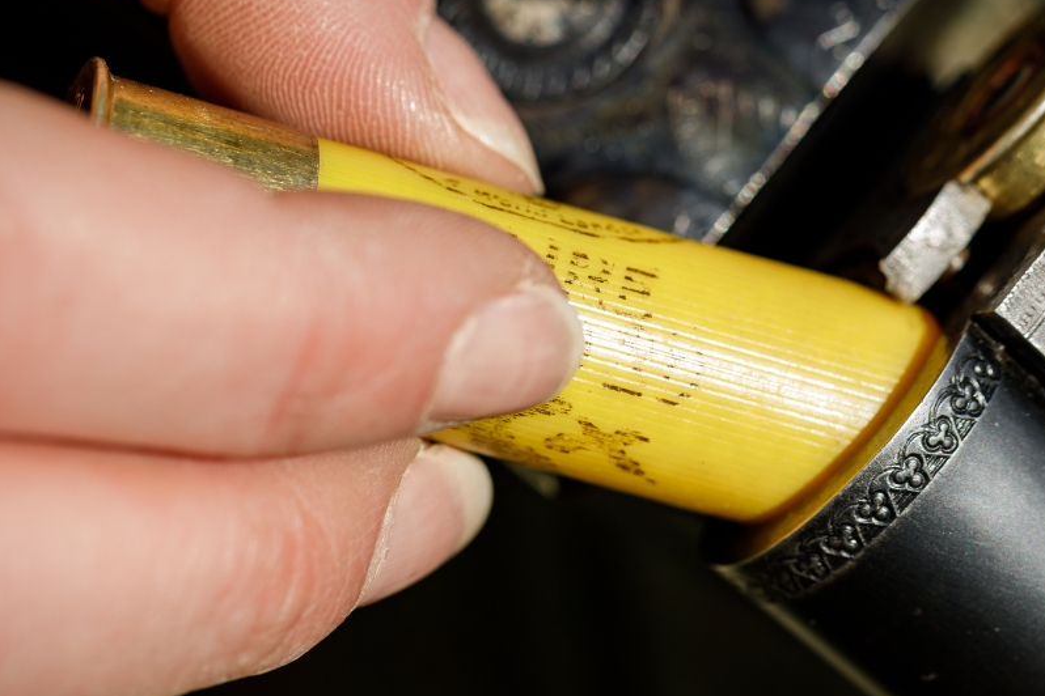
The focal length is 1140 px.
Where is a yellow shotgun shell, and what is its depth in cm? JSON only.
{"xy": [648, 318], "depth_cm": 7.2}
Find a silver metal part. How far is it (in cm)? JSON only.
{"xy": [935, 241], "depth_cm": 8.1}
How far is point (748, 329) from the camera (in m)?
0.074
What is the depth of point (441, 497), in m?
0.084
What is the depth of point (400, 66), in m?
0.084
